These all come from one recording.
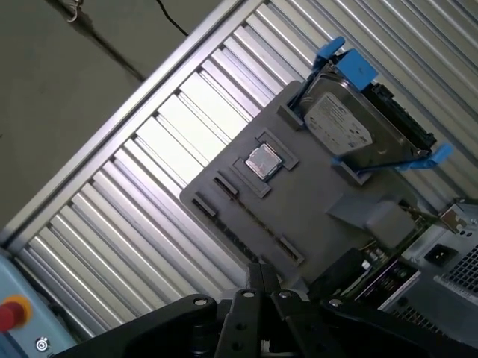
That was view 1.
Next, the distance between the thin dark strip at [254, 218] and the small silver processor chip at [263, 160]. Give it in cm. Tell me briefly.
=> Just about 7.2 centimeters.
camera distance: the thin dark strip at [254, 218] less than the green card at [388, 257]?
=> No
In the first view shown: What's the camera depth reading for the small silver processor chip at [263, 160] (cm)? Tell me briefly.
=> 34.8 centimeters from the camera.
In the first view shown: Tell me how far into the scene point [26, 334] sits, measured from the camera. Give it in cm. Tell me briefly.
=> Looks like 33.7 centimeters.
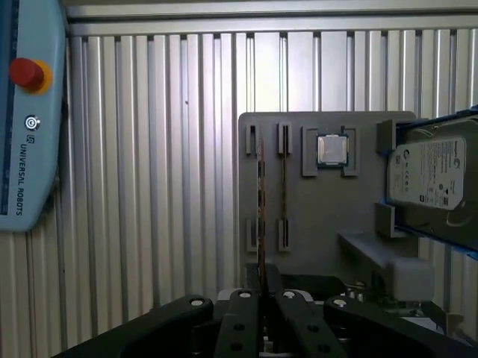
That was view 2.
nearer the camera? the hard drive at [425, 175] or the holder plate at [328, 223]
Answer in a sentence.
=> That would be the hard drive.
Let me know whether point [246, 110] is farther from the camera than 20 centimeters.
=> Yes
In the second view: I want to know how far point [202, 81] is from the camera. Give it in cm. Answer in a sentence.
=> Its depth is about 34.8 centimeters.
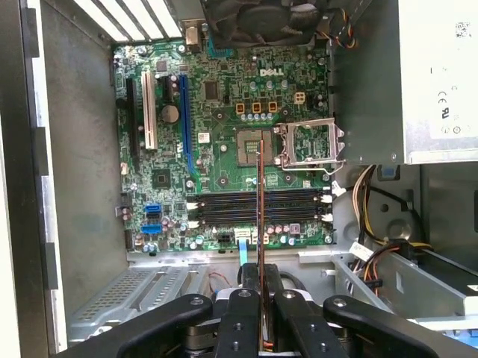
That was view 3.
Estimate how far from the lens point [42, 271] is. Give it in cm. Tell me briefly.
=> About 19.6 centimeters from the camera.
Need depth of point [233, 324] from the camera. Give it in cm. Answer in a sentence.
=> The depth is 8.9 centimeters.
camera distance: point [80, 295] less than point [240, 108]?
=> Yes
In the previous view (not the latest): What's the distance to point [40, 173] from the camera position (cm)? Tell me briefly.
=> Around 31.9 centimeters.
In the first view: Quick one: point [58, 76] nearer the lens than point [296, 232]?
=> No
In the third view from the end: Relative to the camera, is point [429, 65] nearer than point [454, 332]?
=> No
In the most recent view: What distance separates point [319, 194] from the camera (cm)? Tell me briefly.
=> Roughly 32.7 centimeters from the viewpoint.
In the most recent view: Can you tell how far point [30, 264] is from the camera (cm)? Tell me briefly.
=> Around 19.2 centimeters.
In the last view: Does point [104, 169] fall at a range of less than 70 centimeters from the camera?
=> Yes
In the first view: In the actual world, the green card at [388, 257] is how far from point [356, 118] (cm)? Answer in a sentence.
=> I get 14.1 centimeters.
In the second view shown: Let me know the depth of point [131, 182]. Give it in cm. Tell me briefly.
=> Close to 35.5 centimeters.
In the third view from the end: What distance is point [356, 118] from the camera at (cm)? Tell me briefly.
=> Looks like 23.8 centimeters.
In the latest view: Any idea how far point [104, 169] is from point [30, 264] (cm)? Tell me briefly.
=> Looks like 14.2 centimeters.
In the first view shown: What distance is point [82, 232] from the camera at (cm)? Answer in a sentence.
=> It's about 37.6 centimeters away.
